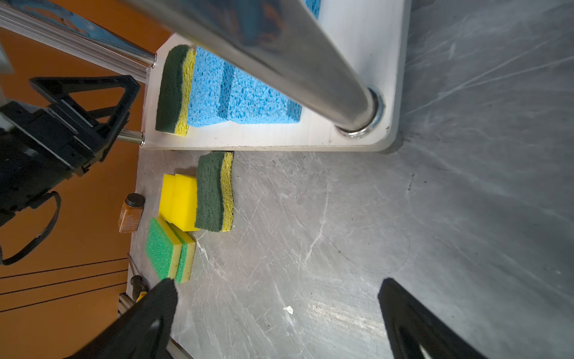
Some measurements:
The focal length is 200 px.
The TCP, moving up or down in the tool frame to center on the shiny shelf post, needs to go 9 cm up.
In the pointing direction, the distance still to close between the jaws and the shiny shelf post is 2 cm.
